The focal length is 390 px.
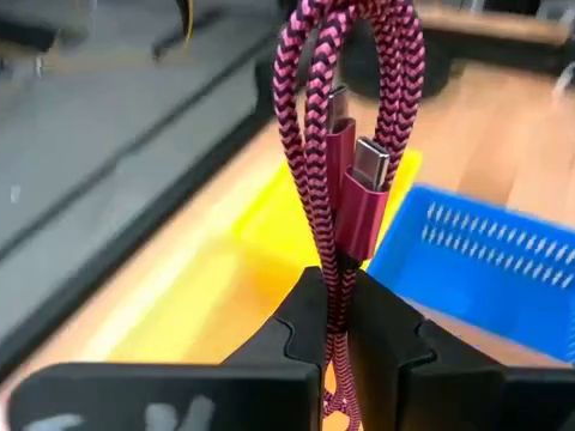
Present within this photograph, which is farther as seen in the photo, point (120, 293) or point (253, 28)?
point (253, 28)

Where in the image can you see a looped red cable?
[346, 144]

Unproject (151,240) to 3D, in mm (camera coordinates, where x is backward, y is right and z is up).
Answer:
(-379, -132, -24)

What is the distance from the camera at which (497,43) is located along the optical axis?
564 mm

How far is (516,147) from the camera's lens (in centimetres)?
42.9

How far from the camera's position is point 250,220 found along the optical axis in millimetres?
325

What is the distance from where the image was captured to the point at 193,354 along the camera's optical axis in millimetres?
295

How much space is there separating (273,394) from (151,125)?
2.320 meters

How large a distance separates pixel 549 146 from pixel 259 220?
33.9 cm

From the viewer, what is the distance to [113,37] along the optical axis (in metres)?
3.087

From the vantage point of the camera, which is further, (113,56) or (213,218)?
(113,56)

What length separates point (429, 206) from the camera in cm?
32.3

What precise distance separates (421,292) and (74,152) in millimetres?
2158

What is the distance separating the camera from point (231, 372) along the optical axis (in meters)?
0.035

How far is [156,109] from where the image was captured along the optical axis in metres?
2.278

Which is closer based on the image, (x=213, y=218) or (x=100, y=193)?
(x=213, y=218)

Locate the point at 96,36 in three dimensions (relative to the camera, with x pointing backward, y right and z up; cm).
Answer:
(-313.2, -153.9, 144.2)

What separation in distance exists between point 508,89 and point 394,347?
55.7 cm
